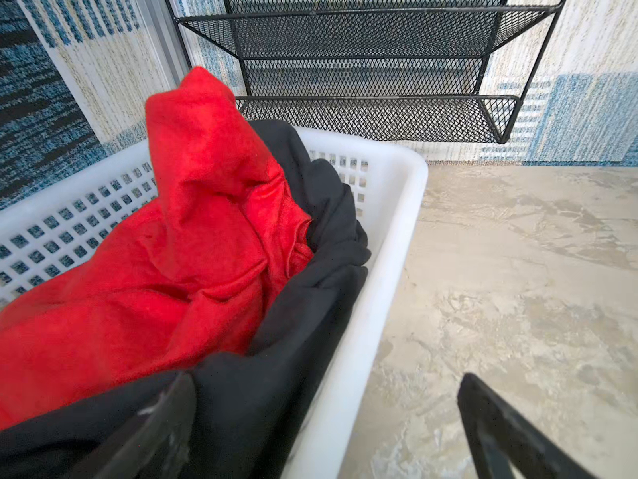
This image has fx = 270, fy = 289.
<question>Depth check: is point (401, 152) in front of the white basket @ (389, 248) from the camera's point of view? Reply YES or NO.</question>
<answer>NO</answer>
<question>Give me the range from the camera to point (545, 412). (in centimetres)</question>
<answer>17.3 centimetres</answer>
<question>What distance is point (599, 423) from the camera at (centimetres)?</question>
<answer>16.7 centimetres</answer>
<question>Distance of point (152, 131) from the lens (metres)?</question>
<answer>0.150 metres</answer>
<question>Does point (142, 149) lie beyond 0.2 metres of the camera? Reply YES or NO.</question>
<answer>YES</answer>
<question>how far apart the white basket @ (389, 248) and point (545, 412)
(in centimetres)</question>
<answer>15.4 centimetres</answer>
